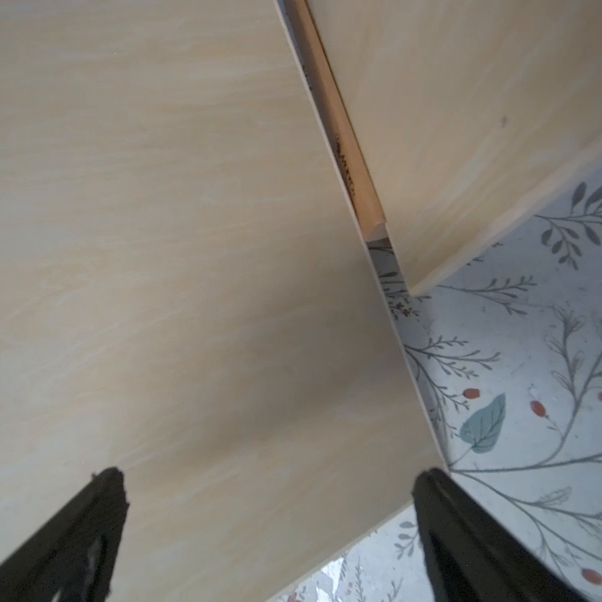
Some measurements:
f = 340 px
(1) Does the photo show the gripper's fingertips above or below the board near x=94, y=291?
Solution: below
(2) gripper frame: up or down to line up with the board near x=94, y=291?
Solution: up
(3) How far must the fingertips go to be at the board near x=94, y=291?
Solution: 4.2 in
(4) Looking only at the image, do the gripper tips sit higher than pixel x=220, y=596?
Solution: yes
